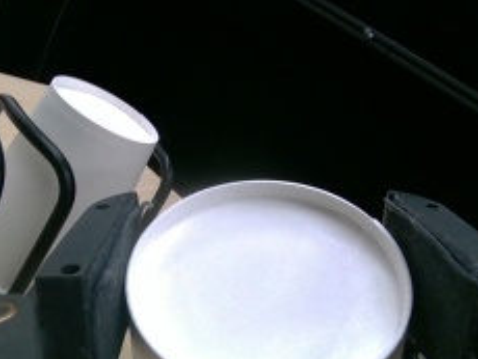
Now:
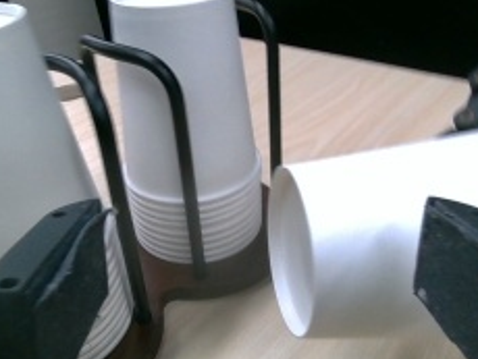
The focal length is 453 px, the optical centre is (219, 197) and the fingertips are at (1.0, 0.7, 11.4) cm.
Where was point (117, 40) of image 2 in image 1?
[35, 119]
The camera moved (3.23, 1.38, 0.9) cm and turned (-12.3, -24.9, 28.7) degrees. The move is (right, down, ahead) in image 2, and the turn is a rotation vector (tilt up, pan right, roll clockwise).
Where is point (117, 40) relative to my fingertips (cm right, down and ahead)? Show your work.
Match in image 1: (35, 119)
Lens distortion: small
Corrected for the turn = (35, 119) rotated by (12.3, 24.9, -28.7) degrees = (194, 76)
Parallax in x = 194 − 117 = 77 px
Pixels from centre = 194 − 219 = -25 px
Depth = (focal length × move right − pixels from centre × move ahead) / parallax = (453 × 3.23 − (-25) × 0.9) / 77 = (1463.19 − (-22.5)) / 77 = 1485.69 / 77 = 19.3 cm
Right of the camera = (x − centre x) × depth / focal length = (117 − 219) × 19.3 / 453 = -4.3 cm
Down from the camera = (y − centre y) × depth / focal length = (40 − 197) × 19.3 / 453 = -6.7 cm
Offset = (right, down, depth) − fingertips = (-4.3, -6.7, 19.3) − (1.0, 0.7, 11.4) = (-5.3, -7.4, 7.9) cm
Between the fingers? no
